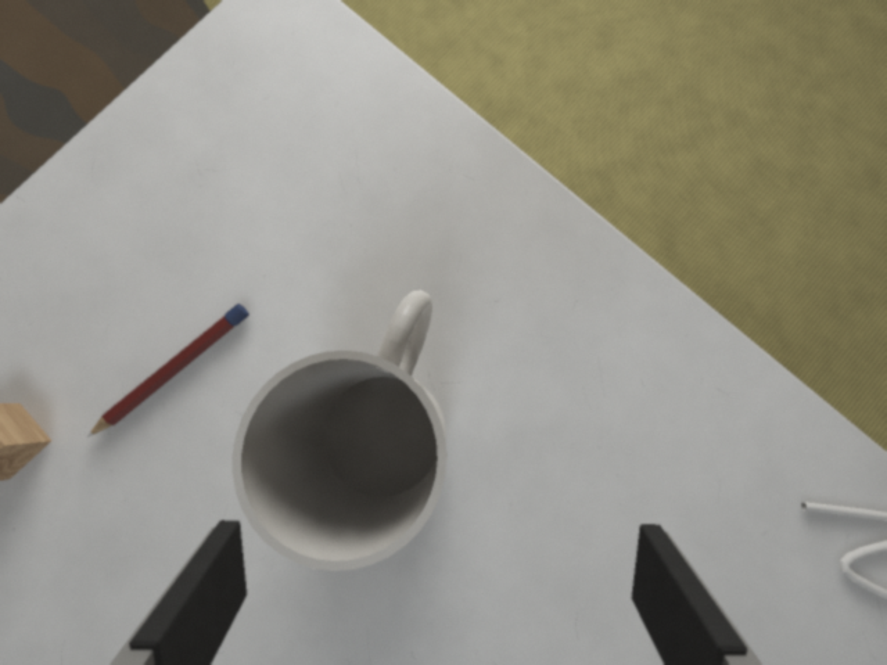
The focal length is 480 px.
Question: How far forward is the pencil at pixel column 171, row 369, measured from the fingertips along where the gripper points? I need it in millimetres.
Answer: 159 millimetres.

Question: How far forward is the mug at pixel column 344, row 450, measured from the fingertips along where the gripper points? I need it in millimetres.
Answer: 146 millimetres.

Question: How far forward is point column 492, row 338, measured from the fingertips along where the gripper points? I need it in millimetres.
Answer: 173 millimetres.

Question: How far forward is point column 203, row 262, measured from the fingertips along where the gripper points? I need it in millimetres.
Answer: 191 millimetres.

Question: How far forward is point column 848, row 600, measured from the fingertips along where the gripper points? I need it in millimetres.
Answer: 119 millimetres.

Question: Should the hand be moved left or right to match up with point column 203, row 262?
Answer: Left.

